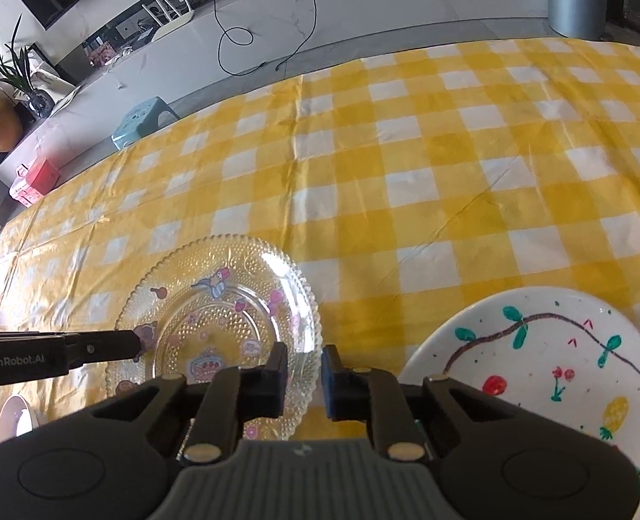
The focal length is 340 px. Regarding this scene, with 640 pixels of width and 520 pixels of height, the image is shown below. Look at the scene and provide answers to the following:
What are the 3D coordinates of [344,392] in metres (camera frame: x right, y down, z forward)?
(0.007, 0.037, 0.091)

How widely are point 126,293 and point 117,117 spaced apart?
1.529m

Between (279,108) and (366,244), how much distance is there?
172 mm

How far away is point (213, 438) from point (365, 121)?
240 millimetres

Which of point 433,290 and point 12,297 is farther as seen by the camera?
point 12,297

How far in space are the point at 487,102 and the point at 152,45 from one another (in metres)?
1.376

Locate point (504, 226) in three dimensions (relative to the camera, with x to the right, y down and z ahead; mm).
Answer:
(101, -19, 172)

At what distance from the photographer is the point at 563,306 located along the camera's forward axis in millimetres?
131

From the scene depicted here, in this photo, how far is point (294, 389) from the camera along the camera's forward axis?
0.140 m

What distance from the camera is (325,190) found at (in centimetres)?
22.3

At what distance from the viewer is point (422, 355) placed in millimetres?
141

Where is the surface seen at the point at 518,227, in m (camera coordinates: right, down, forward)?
(0.109, -0.019, 0.169)

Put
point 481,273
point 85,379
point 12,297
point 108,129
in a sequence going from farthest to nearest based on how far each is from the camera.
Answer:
1. point 108,129
2. point 12,297
3. point 85,379
4. point 481,273

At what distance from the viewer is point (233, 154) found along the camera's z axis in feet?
0.904

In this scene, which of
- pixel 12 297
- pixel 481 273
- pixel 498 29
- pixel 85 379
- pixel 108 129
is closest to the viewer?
pixel 481 273

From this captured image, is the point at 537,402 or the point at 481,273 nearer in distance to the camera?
the point at 537,402

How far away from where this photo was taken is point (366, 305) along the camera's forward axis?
0.176 metres

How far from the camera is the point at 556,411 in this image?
0.115 meters

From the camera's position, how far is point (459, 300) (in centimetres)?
16.1

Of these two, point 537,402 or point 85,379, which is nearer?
point 537,402

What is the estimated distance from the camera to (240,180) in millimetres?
255

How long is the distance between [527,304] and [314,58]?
1.257 meters

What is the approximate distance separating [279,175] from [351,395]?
18.6 centimetres
